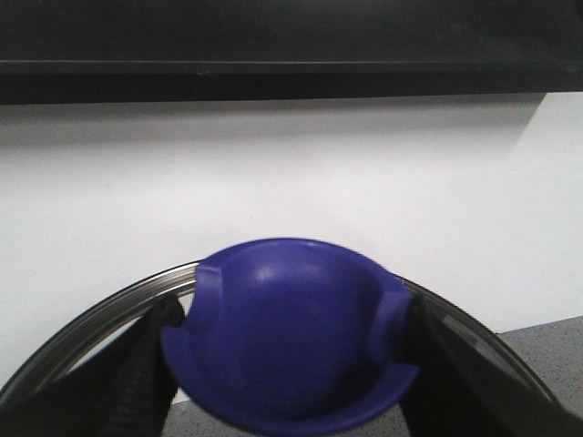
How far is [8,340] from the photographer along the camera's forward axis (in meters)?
0.342

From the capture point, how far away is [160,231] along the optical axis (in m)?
0.341

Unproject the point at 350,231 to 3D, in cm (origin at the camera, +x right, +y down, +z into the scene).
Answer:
(5.2, 2.8, 40.0)

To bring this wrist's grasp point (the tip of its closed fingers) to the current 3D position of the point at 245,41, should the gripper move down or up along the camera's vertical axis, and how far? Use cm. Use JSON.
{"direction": "up", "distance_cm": 11.5}

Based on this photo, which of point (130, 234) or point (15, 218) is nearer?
point (15, 218)

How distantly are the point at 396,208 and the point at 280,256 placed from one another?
0.293 meters

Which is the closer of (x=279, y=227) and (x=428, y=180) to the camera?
(x=279, y=227)

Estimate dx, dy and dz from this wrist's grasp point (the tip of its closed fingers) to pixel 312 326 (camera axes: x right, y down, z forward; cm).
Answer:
(0.6, 0.1, 0.5)

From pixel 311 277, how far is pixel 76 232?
250mm

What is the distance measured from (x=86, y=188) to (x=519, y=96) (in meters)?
0.359

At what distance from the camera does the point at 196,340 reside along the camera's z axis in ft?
0.343

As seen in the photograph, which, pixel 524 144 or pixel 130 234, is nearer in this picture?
pixel 130 234

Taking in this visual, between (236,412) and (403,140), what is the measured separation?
318 millimetres

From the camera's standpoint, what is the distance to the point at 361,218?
1.301 feet

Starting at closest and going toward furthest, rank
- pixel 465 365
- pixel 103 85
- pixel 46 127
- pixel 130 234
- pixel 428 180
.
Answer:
pixel 465 365 → pixel 103 85 → pixel 46 127 → pixel 130 234 → pixel 428 180

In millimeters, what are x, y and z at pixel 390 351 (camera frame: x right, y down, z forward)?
(23, 36, 108)

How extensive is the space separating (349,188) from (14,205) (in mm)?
246

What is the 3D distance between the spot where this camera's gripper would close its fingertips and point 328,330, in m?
0.011

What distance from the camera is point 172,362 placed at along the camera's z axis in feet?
0.306

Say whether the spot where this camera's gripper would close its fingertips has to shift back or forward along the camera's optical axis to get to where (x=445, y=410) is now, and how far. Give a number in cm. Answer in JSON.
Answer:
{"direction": "back", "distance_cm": 3.1}

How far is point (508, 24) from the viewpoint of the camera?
0.291 metres

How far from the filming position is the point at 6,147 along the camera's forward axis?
0.284 metres

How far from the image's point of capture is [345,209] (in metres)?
0.388

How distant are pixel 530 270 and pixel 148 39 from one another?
46.0 centimetres

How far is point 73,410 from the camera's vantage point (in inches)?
2.54

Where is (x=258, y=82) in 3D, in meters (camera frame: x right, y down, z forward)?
(-0.019, -0.065, 0.246)

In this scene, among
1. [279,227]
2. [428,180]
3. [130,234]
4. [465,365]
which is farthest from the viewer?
[428,180]
